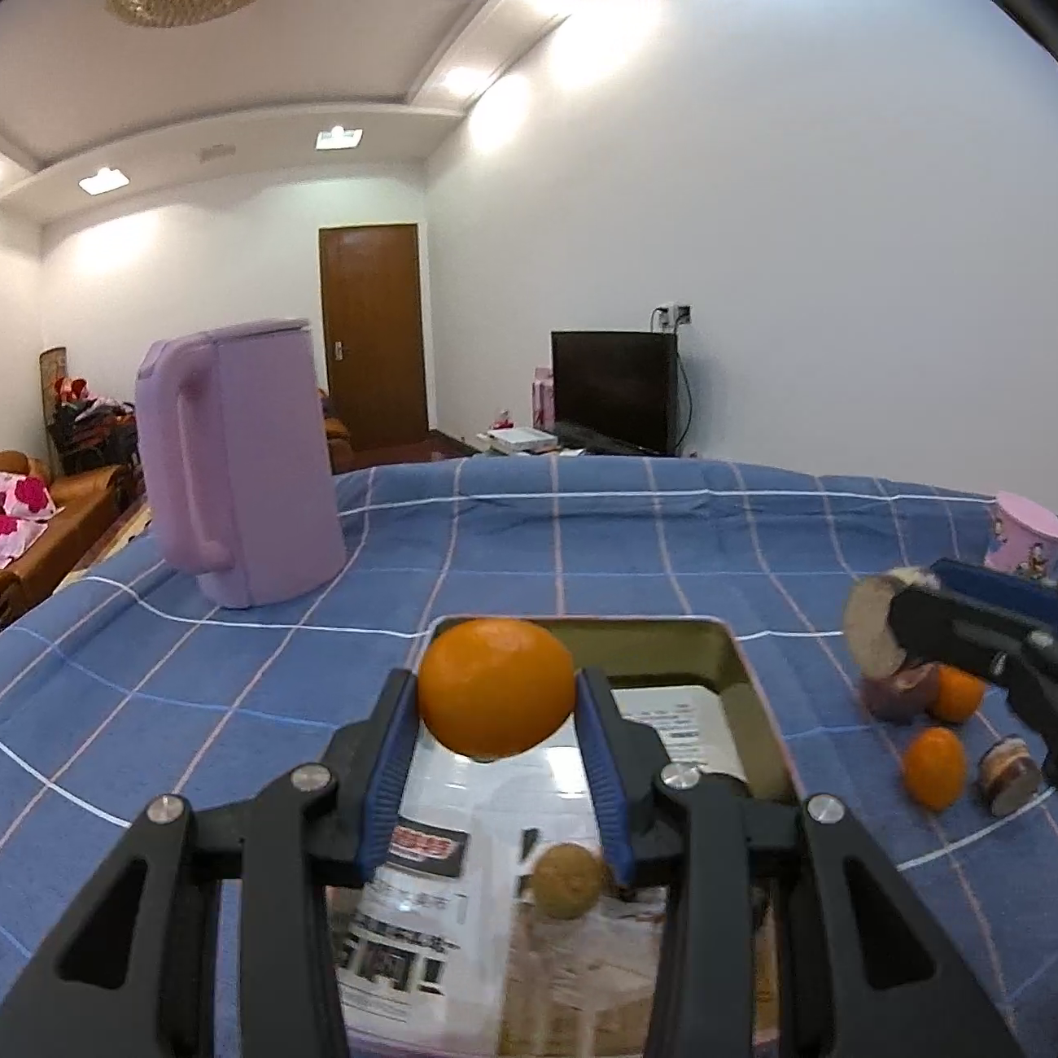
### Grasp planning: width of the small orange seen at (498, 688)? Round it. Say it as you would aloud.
Four centimetres

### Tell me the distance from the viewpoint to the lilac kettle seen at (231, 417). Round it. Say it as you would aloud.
Thirty centimetres

